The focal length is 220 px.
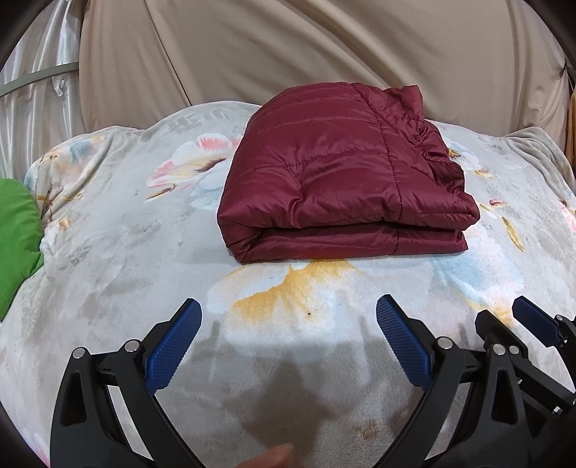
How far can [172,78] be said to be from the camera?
1.389 feet

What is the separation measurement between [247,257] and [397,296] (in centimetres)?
13.0

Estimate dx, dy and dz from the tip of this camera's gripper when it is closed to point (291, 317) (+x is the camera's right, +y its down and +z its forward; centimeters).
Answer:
(0.2, 2.4, 2.0)

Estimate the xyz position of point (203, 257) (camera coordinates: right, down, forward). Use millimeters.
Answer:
(-83, 21, 203)

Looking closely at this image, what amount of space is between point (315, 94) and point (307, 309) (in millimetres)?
250

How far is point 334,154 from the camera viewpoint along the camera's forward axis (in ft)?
0.594

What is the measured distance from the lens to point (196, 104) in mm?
491

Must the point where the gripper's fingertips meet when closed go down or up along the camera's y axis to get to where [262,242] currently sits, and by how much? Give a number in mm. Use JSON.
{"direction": "up", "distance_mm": 29}

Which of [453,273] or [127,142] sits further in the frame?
[127,142]

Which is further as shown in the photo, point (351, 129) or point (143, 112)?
point (143, 112)

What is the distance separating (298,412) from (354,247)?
0.427ft

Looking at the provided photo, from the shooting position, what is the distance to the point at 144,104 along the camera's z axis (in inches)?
18.16

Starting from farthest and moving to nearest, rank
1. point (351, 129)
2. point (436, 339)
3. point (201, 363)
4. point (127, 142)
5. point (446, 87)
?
point (127, 142) → point (446, 87) → point (351, 129) → point (201, 363) → point (436, 339)

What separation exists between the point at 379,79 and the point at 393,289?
488mm

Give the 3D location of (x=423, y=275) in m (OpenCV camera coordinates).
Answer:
(0.115, 0.035, 0.162)

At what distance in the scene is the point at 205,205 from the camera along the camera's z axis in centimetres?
27.6

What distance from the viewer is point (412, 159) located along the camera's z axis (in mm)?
180

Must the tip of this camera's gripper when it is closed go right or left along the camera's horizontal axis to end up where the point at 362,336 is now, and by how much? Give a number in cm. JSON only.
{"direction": "right", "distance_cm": 5.0}

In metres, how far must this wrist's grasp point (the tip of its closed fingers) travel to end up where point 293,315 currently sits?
0.031

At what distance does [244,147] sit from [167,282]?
15.4cm

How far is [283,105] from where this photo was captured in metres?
0.241

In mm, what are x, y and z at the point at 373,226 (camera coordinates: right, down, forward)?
(70, -7, 173)

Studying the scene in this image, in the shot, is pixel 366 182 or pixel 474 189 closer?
pixel 366 182

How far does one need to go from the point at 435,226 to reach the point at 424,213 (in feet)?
0.066

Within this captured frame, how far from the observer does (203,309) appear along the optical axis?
16.0 centimetres

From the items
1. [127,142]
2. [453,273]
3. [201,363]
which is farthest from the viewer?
[127,142]

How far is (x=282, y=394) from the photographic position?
11.0cm
